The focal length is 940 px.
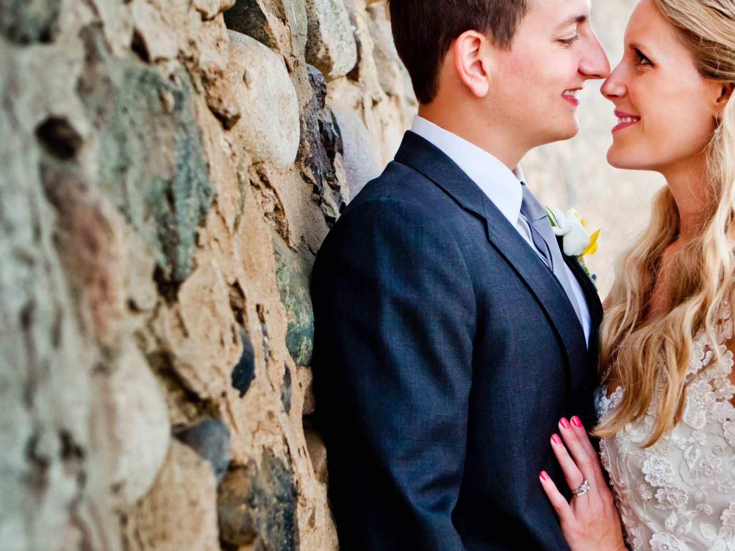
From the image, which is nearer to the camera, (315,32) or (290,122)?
(290,122)

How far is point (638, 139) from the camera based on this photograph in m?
2.34

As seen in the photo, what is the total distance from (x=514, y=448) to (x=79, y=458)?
1187 millimetres

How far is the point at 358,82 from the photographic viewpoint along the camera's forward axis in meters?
3.09

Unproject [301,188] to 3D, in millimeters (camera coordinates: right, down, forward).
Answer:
(-147, -198, 2138)

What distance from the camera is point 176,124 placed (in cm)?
128

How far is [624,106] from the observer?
2.37 meters

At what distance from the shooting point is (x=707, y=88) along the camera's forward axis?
223cm

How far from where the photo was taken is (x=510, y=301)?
2.00m

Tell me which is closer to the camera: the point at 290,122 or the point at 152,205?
the point at 152,205

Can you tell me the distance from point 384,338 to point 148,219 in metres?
0.73

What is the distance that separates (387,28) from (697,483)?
7.52 feet

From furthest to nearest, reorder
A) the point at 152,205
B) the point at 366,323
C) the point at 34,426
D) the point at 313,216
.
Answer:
the point at 313,216, the point at 366,323, the point at 152,205, the point at 34,426

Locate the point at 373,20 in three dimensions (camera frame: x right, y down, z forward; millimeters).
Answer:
(24, -990, 3635)

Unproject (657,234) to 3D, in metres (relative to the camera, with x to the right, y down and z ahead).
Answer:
(0.84, -0.12, 2.64)

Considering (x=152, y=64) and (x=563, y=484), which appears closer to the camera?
(x=152, y=64)

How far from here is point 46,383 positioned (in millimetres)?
941

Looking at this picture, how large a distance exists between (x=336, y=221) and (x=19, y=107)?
126 cm

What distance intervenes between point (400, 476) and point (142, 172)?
0.86m

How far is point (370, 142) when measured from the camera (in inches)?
117

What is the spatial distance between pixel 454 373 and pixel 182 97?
2.66ft

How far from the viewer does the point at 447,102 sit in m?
2.35

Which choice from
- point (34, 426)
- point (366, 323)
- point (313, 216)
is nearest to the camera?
point (34, 426)
